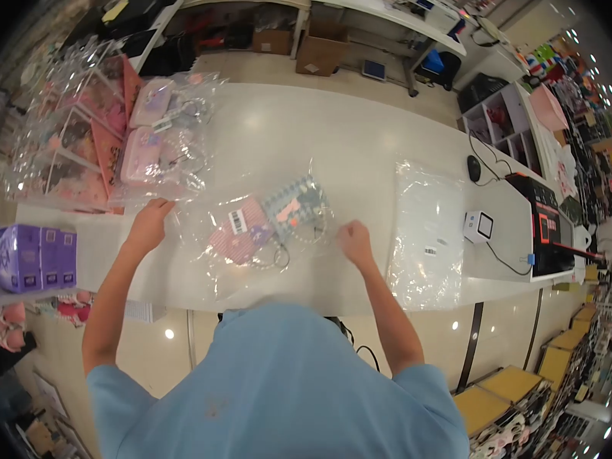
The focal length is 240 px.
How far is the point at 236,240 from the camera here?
52.2cm

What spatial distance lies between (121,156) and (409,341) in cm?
79.9

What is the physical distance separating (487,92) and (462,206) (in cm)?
214.8

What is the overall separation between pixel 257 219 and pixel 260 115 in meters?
0.31

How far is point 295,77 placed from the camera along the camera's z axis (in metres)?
1.60

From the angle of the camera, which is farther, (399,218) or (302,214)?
(399,218)

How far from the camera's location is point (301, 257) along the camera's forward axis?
0.59 meters

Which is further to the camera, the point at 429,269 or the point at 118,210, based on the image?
the point at 429,269

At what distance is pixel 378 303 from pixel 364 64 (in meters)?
2.04

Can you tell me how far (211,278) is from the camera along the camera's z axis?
0.55 metres

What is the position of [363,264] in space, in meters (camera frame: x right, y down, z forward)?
(0.126, 0.076, 0.506)

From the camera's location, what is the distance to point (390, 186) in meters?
0.66

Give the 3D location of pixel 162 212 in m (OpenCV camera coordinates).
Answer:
(-0.313, -0.040, 0.446)

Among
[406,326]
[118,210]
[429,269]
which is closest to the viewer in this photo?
[406,326]

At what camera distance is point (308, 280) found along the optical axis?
59.4 cm

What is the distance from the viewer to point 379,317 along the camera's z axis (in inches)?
18.01

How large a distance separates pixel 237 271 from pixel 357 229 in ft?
1.03

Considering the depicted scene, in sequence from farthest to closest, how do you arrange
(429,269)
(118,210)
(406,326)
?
(429,269) → (118,210) → (406,326)

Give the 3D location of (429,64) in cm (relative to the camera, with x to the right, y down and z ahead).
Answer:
(113.4, -155.3, 156.9)

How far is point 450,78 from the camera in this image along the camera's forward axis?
177.9 centimetres

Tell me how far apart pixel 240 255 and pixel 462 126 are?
238.0 centimetres

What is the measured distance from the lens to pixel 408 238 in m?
0.66
